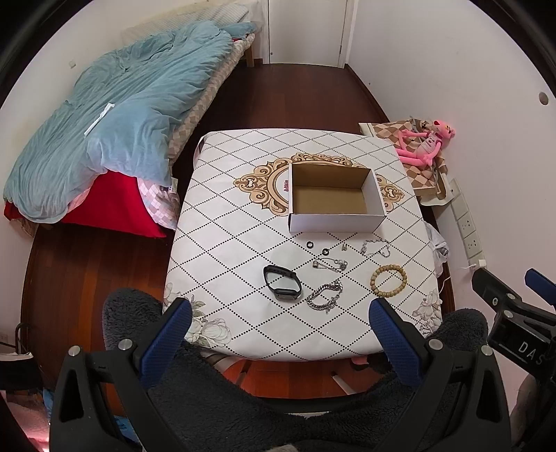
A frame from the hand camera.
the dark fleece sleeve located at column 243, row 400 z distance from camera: 25.7 cm.
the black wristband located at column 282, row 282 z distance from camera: 37.5 cm.
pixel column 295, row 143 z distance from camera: 53.5 cm.
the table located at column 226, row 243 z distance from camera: 40.7 cm.
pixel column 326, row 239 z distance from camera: 41.2 cm.
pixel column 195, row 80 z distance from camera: 59.9 cm.
